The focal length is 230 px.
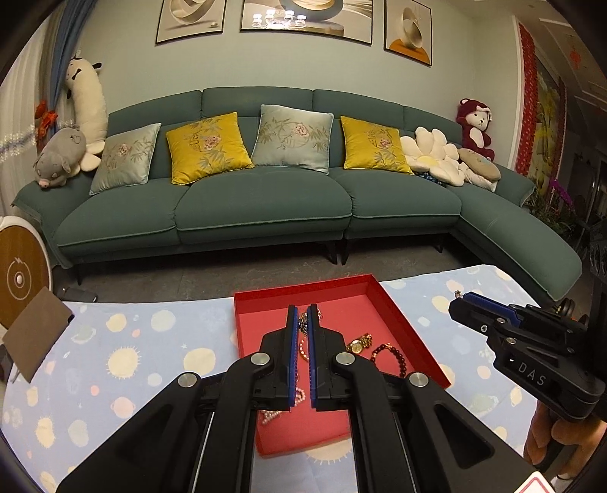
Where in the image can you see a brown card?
(34, 338)

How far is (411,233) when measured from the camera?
1079mm

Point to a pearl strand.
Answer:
(271, 413)

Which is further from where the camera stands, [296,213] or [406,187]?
[406,187]

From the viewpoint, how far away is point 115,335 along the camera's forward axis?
290 mm

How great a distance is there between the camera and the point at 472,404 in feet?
0.743

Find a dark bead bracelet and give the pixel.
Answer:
(391,355)

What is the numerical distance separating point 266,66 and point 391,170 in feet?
3.473

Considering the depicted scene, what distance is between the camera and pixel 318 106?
1292 mm

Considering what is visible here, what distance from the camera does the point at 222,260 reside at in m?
1.139

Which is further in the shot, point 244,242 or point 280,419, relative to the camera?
point 244,242

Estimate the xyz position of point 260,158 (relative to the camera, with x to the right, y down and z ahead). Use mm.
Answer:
(-232, -511, 1155)

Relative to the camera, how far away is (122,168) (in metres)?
0.890

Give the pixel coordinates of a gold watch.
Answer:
(359,343)

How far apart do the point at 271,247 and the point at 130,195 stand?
78.3 cm

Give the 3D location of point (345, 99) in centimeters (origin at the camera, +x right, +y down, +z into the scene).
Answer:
(26.9, -103.0, 129.6)

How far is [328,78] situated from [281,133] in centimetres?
66.8

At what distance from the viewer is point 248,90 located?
3.827 ft

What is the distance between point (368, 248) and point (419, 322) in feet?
3.113

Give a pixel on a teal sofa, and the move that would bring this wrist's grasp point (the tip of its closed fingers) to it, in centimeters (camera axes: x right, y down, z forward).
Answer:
(266, 205), offset (-14.4, -22.0, 72.7)

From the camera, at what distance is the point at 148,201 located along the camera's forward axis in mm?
804

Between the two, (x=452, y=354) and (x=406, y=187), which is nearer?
(x=452, y=354)

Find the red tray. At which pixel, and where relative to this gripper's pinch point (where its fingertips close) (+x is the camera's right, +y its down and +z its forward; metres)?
(410, 338), offset (0.155, 0.087, 0.176)
